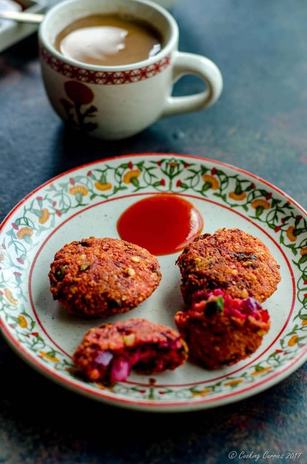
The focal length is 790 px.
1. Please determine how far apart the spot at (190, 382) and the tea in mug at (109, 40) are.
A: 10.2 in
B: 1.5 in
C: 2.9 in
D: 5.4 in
A
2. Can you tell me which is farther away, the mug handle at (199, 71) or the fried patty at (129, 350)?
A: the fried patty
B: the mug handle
B
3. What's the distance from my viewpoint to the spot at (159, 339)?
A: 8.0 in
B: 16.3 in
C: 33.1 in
B
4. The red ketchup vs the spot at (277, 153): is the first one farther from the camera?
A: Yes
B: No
B
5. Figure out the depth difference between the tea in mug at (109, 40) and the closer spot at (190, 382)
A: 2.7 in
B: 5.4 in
B
